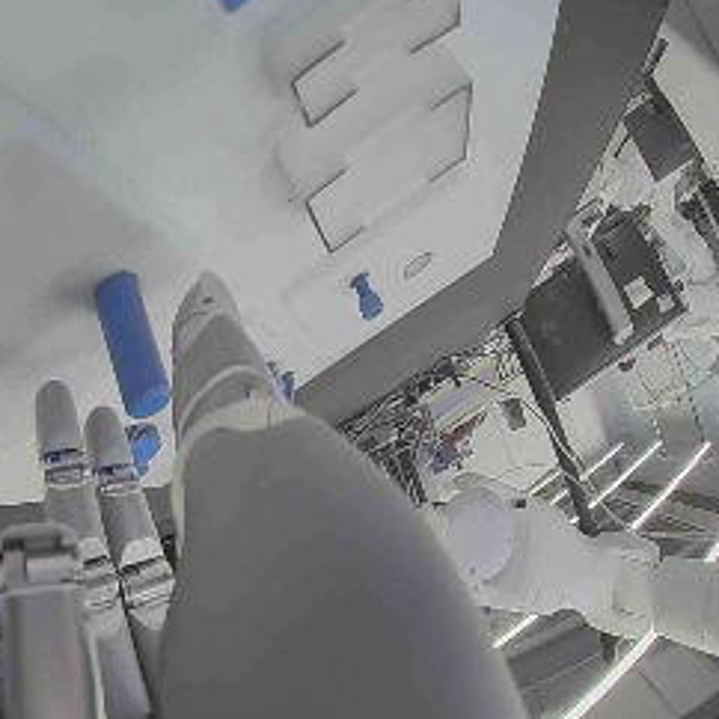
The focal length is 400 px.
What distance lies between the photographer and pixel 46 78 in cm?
6.7

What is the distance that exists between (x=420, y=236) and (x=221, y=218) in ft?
0.45

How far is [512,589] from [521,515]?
0.07 meters

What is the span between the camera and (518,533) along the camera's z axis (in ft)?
1.40

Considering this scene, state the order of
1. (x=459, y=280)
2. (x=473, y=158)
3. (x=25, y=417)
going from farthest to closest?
1. (x=459, y=280)
2. (x=473, y=158)
3. (x=25, y=417)

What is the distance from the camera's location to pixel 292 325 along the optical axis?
0.811ft

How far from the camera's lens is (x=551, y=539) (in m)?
0.44

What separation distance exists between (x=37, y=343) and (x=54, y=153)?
72 mm

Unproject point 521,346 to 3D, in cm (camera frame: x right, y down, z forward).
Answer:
(27.9, -2.7, 69.5)

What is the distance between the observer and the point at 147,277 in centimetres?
14.0

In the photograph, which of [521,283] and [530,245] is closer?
[530,245]

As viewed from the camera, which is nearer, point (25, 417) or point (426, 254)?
point (25, 417)

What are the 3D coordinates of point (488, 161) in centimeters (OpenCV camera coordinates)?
(7.4, -8.8, 22.2)

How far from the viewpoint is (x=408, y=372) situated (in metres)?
0.64

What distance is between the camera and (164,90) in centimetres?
9.2

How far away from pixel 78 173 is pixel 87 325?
6.4 cm

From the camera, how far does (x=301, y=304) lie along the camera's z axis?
0.23 m
